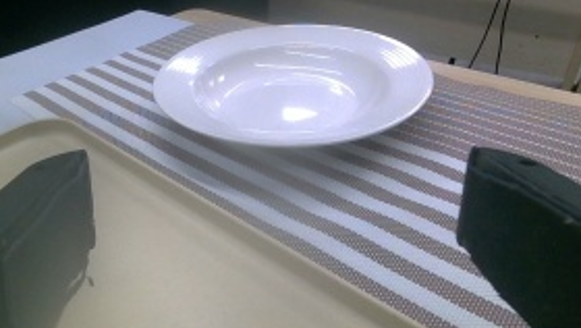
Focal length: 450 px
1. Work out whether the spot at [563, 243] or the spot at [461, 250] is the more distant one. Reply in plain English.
As for the spot at [563, 243] and the spot at [461, 250], the farther away is the spot at [461, 250].
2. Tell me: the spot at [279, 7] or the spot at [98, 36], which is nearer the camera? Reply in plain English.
Between the spot at [279, 7] and the spot at [98, 36], the one more in the foreground is the spot at [98, 36].
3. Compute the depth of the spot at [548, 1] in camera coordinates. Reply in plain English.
The distance from the camera to the spot at [548, 1] is 1292 millimetres.
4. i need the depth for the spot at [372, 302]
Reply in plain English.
From the viewpoint of this photo, the spot at [372, 302] is 207 millimetres away.
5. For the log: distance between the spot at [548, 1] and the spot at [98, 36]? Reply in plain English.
In the real scene, the spot at [548, 1] and the spot at [98, 36] are separated by 1239 millimetres, point to point.
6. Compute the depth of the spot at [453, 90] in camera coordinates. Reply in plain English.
The camera is separated from the spot at [453, 90] by 402 millimetres.
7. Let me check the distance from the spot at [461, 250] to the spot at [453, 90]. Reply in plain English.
The distance separating the spot at [461, 250] and the spot at [453, 90] is roughly 194 millimetres.
